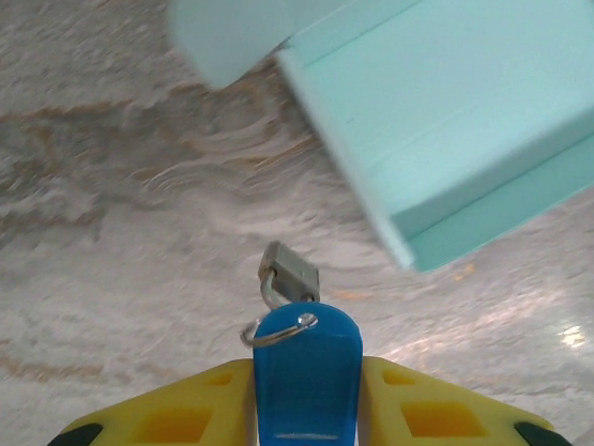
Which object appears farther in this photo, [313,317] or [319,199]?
[319,199]

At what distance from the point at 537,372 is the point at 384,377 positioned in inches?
7.16

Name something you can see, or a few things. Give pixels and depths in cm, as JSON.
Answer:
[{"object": "blue key tag", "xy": [307, 401], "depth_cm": 8.8}, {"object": "paper box", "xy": [466, 107], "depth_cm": 20.3}]

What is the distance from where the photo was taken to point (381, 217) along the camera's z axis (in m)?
0.17

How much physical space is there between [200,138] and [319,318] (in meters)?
0.14

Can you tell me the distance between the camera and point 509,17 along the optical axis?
0.20m

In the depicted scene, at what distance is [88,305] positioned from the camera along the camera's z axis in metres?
0.21

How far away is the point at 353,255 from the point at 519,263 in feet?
0.28

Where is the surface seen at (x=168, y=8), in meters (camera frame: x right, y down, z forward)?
(-0.061, -0.103, 0.200)

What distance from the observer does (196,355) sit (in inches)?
8.50

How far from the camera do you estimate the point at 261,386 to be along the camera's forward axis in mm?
87

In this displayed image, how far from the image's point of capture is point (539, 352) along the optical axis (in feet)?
0.71

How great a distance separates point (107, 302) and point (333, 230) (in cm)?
12.0

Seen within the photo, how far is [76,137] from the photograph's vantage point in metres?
0.21

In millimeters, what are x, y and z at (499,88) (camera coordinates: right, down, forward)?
(99, -66, 203)

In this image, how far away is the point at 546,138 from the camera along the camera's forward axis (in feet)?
0.67

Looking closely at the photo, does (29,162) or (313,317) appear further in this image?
(29,162)

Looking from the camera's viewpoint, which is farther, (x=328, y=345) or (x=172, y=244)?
(x=172, y=244)
